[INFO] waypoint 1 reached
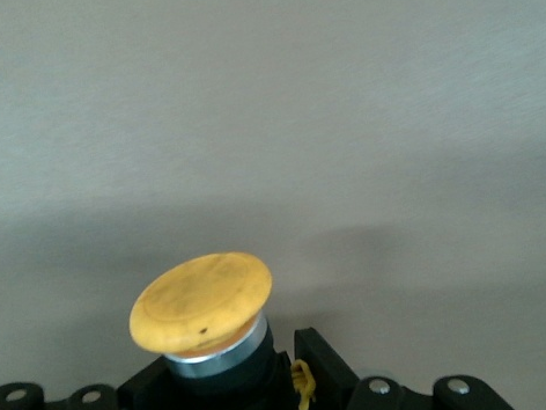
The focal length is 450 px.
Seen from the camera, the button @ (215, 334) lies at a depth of 112 mm.
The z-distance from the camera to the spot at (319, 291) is 215 mm.
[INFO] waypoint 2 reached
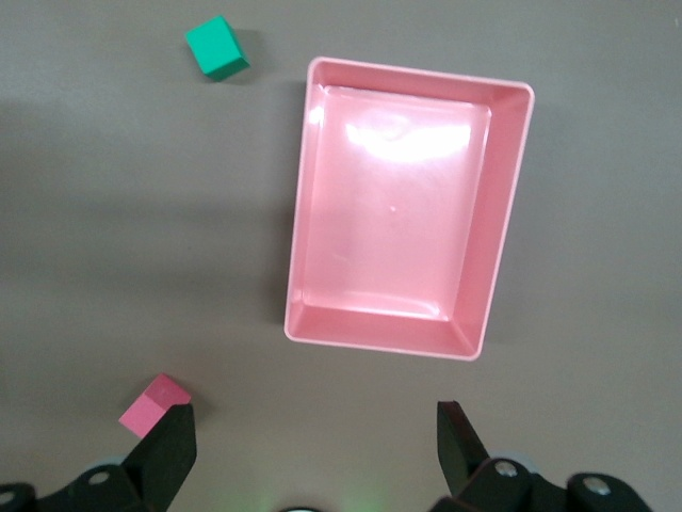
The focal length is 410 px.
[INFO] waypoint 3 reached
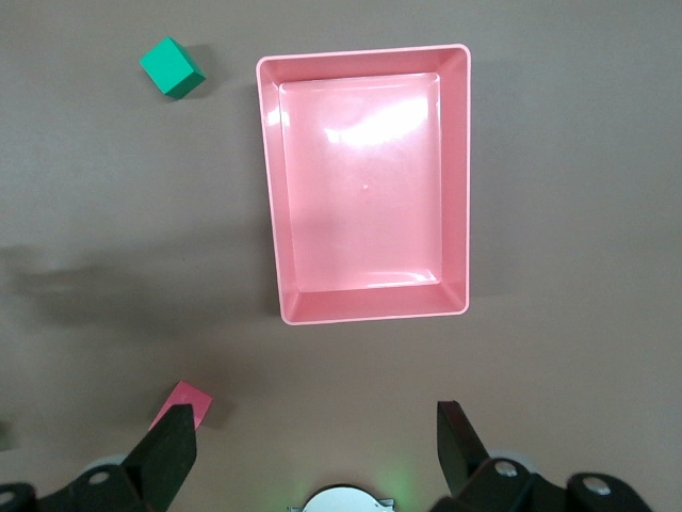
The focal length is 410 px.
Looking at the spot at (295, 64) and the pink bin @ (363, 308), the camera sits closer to the spot at (295, 64).
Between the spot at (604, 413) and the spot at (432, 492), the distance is 321 mm.
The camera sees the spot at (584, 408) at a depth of 679 mm.
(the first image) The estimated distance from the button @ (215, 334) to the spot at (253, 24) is 147 mm.
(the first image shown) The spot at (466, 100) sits 200 mm from the camera.
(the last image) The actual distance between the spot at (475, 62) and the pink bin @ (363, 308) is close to 362 mm.
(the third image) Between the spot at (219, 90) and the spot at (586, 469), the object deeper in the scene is the spot at (586, 469).
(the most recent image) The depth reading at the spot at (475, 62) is 546 mm.
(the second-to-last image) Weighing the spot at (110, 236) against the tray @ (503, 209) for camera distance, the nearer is the tray @ (503, 209).
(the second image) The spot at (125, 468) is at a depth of 112 mm.
